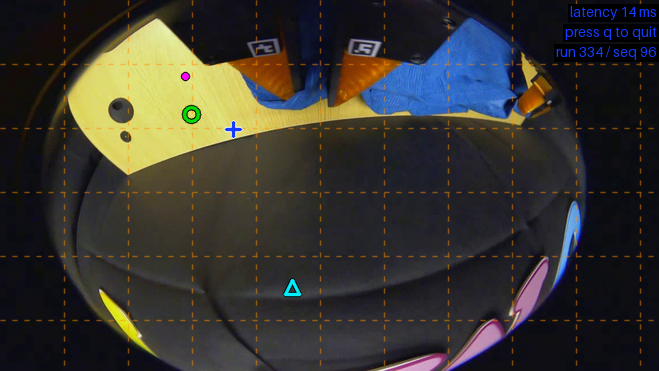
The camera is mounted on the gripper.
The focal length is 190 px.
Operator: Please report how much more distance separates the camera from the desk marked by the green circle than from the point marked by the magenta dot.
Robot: around 2 in
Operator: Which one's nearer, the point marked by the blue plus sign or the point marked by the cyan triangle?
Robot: the point marked by the cyan triangle
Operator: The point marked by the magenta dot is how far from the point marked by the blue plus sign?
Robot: around 4 in
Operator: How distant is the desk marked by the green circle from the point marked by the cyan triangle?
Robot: around 9 in
